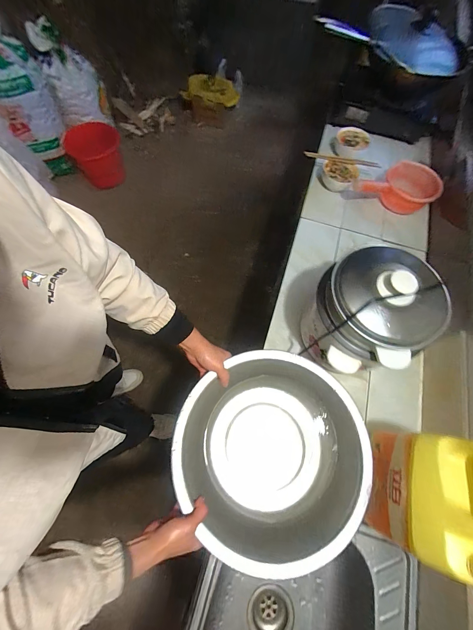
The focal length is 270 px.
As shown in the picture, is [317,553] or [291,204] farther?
[291,204]

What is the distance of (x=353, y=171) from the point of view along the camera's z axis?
917mm

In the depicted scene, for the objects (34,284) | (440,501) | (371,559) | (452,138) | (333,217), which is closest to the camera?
(34,284)

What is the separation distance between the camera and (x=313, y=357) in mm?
648

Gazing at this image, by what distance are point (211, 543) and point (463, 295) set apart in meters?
1.040

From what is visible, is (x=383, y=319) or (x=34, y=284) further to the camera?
(x=383, y=319)

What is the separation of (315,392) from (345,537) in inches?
10.19

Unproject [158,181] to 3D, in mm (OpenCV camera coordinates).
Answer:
(-523, -899, 1784)

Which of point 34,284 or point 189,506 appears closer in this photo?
point 34,284

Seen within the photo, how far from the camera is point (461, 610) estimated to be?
49.3cm

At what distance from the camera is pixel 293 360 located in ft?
1.981

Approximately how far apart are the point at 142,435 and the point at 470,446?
1.130 metres

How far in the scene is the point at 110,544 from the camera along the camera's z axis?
1.300 ft

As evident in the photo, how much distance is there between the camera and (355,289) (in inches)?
19.57

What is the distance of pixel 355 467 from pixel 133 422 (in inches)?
38.32

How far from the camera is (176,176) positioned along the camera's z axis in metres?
1.800

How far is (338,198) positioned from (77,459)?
989 mm

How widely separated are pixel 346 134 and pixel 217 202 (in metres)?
0.894

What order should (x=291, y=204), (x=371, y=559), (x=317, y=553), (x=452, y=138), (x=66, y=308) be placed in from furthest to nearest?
(x=291, y=204), (x=452, y=138), (x=371, y=559), (x=317, y=553), (x=66, y=308)

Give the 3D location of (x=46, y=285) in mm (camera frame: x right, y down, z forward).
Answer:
(-186, -29, 260)

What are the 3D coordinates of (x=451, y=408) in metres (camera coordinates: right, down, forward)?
(0.521, 0.228, 0.644)

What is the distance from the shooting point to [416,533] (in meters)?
0.421

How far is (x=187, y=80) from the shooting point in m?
1.668
